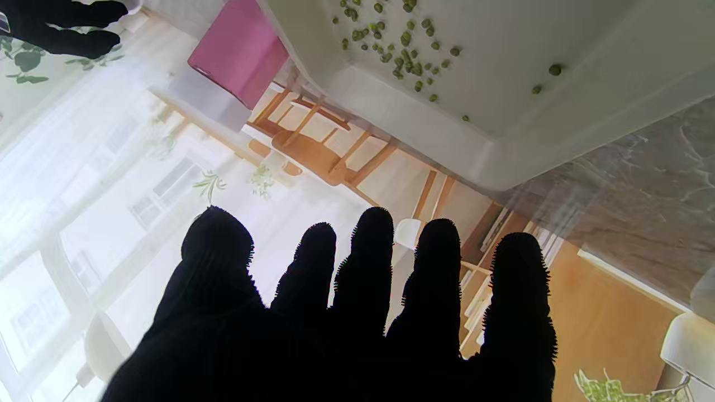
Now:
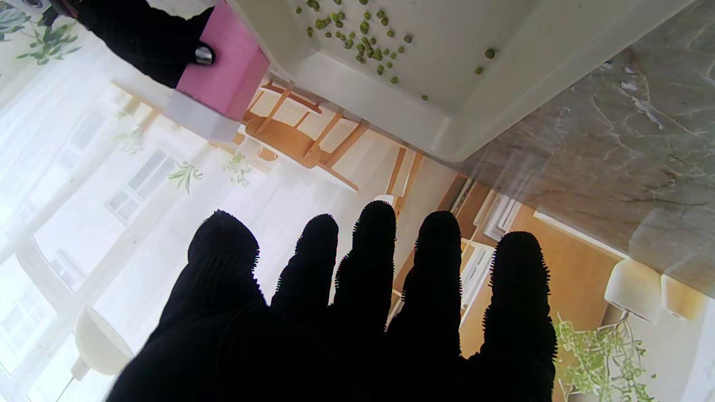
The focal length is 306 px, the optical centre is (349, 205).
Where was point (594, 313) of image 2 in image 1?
[648, 373]
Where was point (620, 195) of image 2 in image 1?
[694, 242]
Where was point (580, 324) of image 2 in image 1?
[631, 386]
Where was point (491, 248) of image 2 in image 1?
hidden
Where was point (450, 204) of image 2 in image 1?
[483, 234]
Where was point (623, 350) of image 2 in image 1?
out of view
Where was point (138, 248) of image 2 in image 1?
[155, 254]
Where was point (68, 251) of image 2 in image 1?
[89, 252]
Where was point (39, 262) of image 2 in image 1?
[61, 261]
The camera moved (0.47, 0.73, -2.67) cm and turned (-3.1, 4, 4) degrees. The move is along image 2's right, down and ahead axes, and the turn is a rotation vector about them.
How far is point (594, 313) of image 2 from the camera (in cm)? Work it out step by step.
Same point in image 1: (648, 373)
Lens distortion: too large to triangulate
Depth ≈ 42.1 cm
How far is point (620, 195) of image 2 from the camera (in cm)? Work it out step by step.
Same point in image 1: (694, 242)
Lens distortion: too large to triangulate
Depth ≈ 28.9 cm
